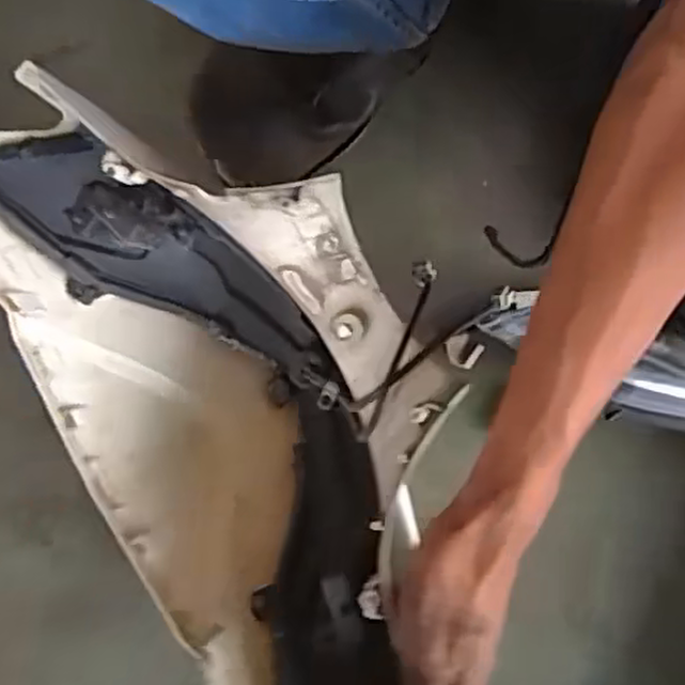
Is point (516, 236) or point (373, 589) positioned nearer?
point (373, 589)

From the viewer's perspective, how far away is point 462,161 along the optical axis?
23.38 inches

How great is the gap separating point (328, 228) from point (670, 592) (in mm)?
358

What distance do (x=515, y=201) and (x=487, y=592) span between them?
1.031ft

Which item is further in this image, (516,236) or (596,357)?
(516,236)

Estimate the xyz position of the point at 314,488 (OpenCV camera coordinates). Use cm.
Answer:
(-1.5, 9.2, 50.5)

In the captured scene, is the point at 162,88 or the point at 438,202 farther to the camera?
the point at 162,88

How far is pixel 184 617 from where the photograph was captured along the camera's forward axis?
46.8cm

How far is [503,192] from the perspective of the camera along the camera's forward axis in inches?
22.92

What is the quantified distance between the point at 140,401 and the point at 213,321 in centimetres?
7.0

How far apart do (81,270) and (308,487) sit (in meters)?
0.197

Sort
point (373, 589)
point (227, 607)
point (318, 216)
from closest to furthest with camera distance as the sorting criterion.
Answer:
point (373, 589) < point (318, 216) < point (227, 607)

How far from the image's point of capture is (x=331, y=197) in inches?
16.78

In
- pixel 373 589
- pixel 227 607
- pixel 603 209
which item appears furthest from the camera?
pixel 227 607

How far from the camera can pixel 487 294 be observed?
565 mm

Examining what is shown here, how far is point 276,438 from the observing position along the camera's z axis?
21.78 inches

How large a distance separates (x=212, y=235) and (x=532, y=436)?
0.257 meters

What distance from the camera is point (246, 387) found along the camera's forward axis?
0.554 meters

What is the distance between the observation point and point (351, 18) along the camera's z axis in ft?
1.557

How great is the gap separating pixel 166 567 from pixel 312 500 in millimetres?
94

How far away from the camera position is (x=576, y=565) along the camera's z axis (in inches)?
21.68

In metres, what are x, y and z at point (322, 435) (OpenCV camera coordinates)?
(-0.011, 0.060, 0.525)

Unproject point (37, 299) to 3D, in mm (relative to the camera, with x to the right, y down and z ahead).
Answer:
(-183, -29, 490)
